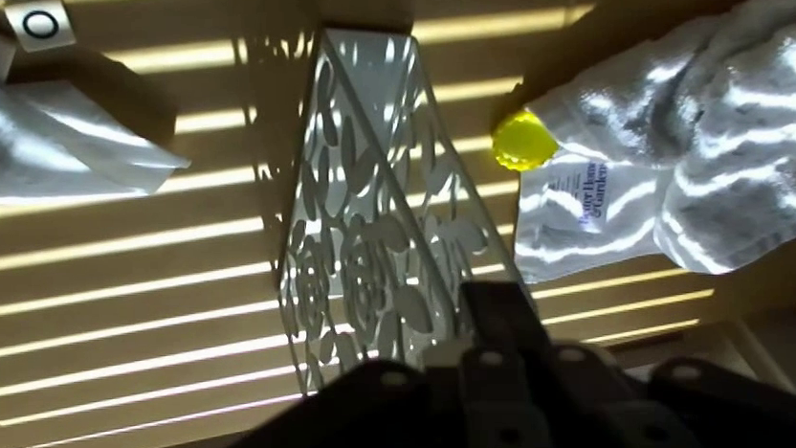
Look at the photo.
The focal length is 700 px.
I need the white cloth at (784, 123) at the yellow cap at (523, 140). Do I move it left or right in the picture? left
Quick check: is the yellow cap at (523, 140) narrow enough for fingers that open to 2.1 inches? yes
